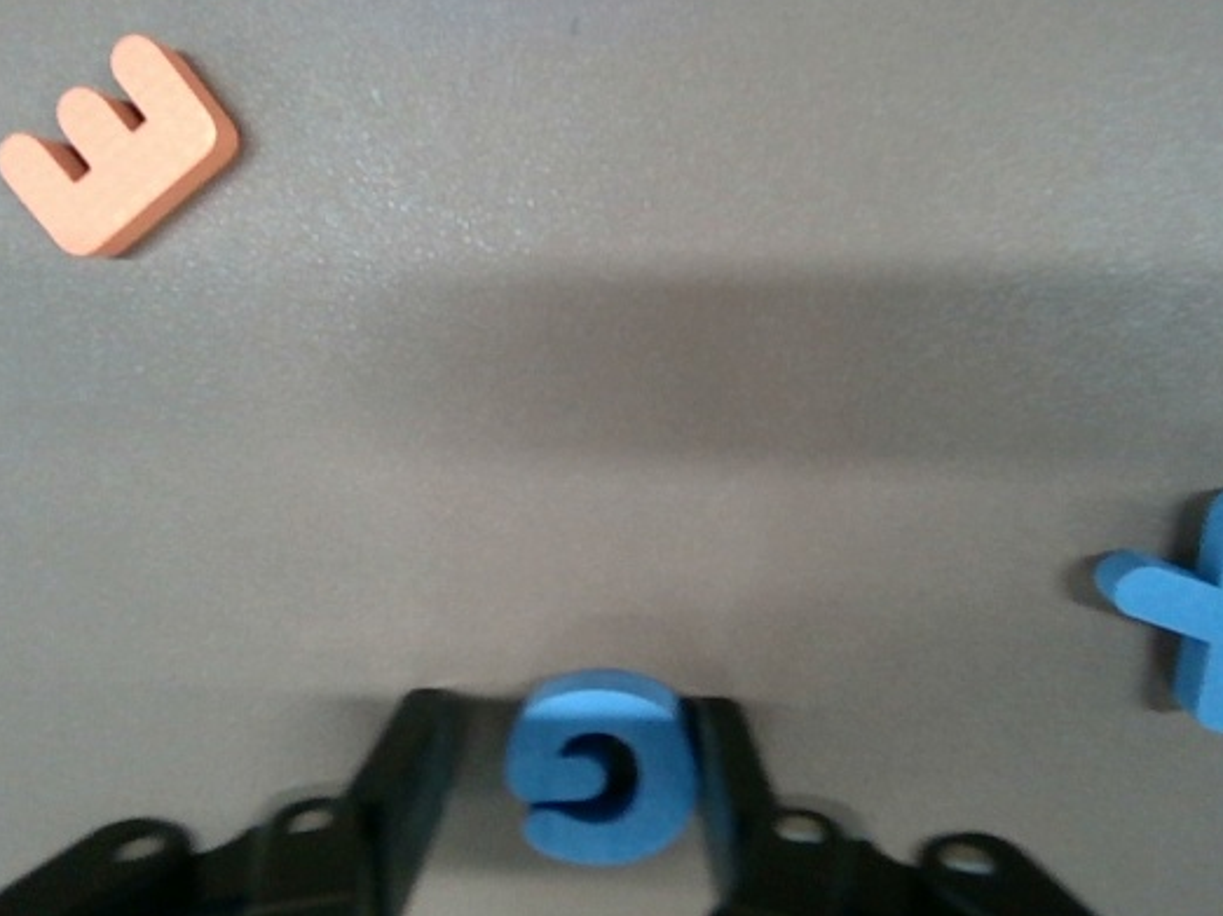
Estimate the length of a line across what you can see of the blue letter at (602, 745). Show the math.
Real span: about 3.3 cm
Edge pixels: (602, 673), (602, 865)
Apparent span = 865 - 673 = 192 px
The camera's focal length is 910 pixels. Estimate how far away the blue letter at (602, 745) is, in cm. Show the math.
Depth = focal length * real span / apparent span = 910 * 3.3 / 192 = 15.6 cm
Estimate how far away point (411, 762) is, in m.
0.14
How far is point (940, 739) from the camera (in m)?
0.15
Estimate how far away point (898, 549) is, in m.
0.15
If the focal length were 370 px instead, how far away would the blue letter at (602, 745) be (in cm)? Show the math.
Depth = focal length * real span / apparent span = 370 * 3.3 / 192 = 6.4 cm
